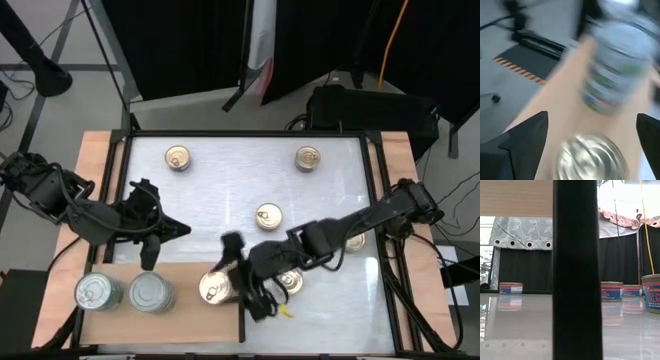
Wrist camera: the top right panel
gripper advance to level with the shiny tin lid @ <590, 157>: 0.046 m
